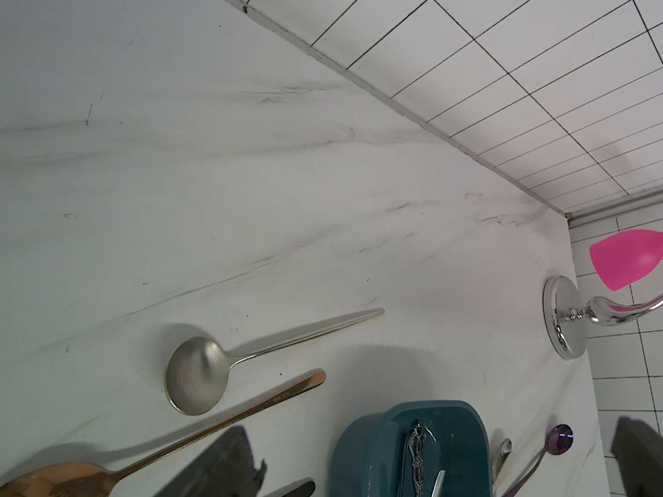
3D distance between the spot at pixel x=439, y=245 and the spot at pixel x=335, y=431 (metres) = 0.26
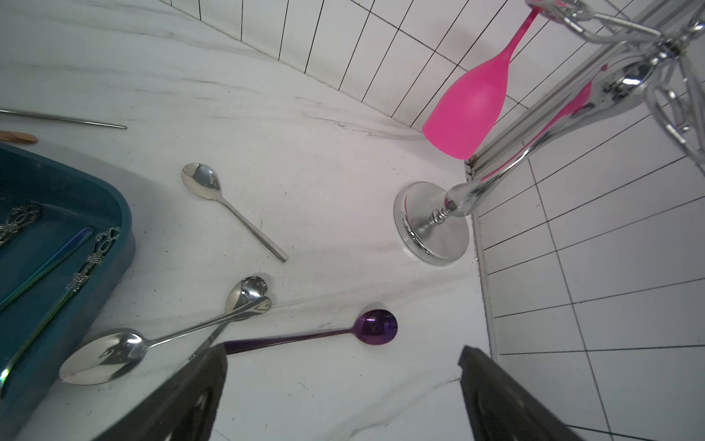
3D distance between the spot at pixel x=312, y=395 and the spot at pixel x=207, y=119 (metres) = 0.37
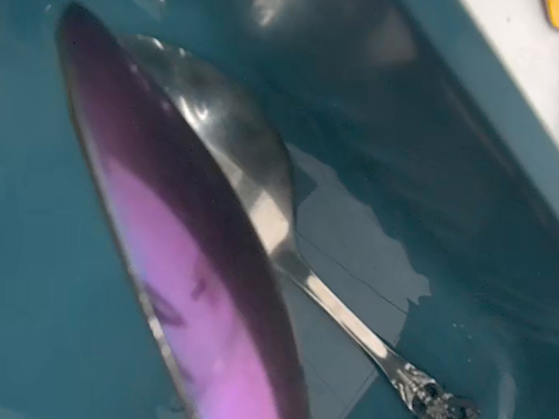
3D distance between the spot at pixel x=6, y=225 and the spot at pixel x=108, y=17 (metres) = 0.04
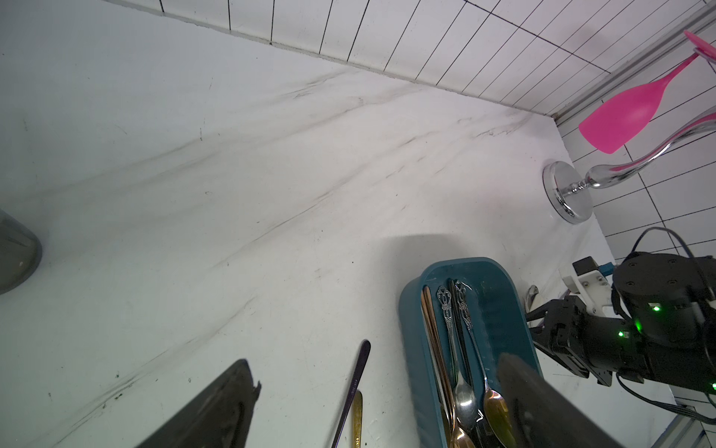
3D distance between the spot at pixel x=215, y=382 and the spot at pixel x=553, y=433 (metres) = 0.10
